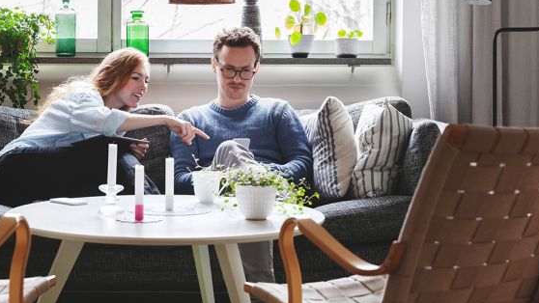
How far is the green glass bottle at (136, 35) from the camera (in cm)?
399.2
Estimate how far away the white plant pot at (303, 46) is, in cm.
398.8
